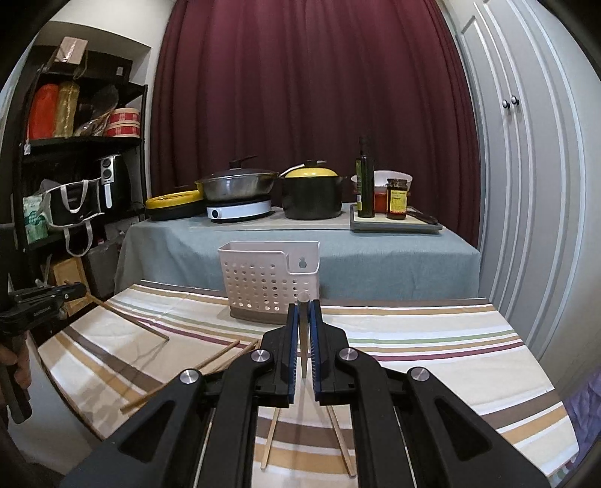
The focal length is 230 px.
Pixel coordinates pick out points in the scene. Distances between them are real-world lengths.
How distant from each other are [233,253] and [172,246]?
46.9 cm

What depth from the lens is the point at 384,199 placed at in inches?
29.44

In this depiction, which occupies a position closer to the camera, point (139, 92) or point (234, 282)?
point (234, 282)

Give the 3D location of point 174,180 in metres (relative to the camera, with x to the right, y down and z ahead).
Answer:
(-0.791, -0.445, 1.194)

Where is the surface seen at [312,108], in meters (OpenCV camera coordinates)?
(0.043, -0.701, 0.957)

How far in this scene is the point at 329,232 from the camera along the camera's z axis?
2.236ft

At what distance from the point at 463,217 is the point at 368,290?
24.43 inches

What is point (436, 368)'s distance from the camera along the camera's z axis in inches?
10.86

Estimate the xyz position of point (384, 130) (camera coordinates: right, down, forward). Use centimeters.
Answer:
(39.0, -59.2, 94.8)

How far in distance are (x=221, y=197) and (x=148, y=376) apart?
2.053ft

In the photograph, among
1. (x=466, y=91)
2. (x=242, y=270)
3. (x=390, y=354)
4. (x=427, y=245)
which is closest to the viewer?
(x=390, y=354)

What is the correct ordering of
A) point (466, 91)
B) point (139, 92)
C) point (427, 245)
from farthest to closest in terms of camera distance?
point (139, 92)
point (466, 91)
point (427, 245)

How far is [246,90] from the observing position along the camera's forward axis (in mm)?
1002

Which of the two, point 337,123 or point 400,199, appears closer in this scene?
point 400,199

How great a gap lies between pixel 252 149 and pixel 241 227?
23.76 inches

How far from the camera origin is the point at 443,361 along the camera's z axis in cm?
28.6

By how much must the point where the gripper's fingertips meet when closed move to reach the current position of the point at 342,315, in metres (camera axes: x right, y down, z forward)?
(0.078, 0.089, 0.322)

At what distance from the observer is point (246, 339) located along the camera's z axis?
0.387m

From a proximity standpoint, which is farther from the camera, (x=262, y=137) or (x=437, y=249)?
(x=262, y=137)

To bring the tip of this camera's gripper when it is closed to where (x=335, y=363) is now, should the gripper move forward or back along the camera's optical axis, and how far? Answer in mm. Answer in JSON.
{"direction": "back", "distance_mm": 59}

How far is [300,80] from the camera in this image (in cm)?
94.8

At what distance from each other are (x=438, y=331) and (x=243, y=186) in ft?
2.312

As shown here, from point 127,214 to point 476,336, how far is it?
1.440 m

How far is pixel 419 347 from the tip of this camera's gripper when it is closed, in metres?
0.305

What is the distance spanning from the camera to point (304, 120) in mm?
1031

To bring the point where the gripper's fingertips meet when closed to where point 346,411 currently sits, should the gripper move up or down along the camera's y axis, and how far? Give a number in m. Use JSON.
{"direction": "down", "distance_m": 0.159}

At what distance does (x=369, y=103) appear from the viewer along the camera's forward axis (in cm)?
91.3
